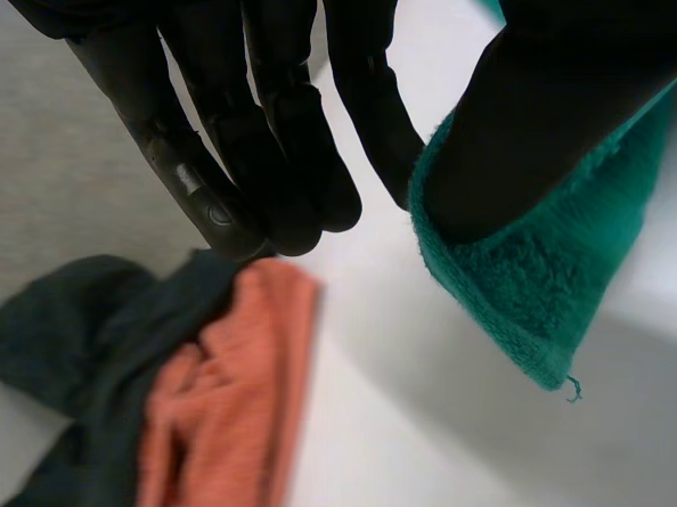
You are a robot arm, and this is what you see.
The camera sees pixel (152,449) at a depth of 30.2 cm.
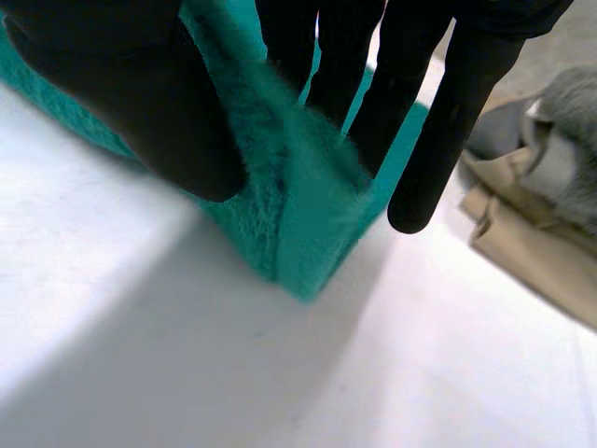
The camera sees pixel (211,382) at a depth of 13.4 cm.
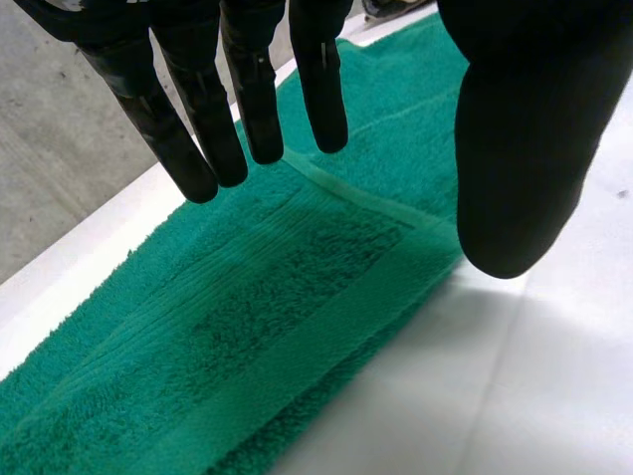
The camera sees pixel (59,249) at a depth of 45.8 cm.
